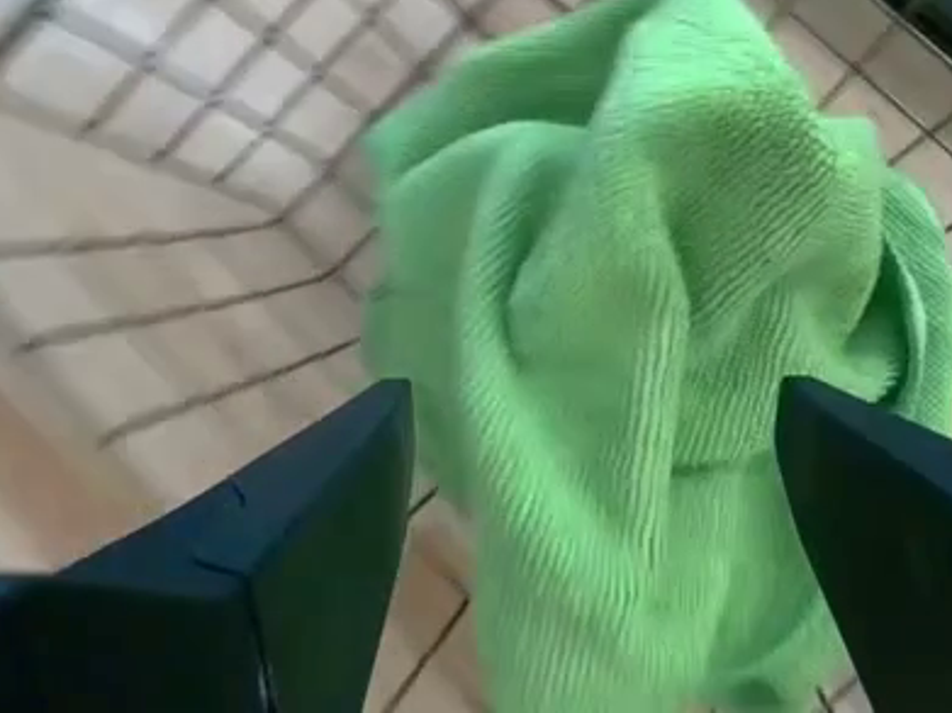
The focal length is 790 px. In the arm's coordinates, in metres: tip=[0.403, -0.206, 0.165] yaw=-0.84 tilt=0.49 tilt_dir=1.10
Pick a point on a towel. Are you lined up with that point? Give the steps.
Towel: pixel (663, 300)
Where the gripper would land: (633, 390)
Offset right in the image ≈ 0.005 m
Offset up in the image ≈ 0.018 m
Image right, in the arm's axes = (cos(yaw), sin(yaw)) = (cos(-0.84), sin(-0.84)) = (0.667, -0.745)
Image up, in the arm's axes = (-sin(yaw), cos(yaw)) = (0.745, 0.667)
Move = offset right * image right + offset up * image up = 0.005 * (0.667, -0.745) + 0.018 * (0.745, 0.667) = (0.017, 0.008) m
New position = tip + move = (0.403, -0.206) + (0.017, 0.008) = (0.420, -0.198) m
Length of the move = sqrt(0.017^2 + 0.008^2) = 0.019 m
Lined up (within 0.02 m)? 0.019 < 0.02, so yes
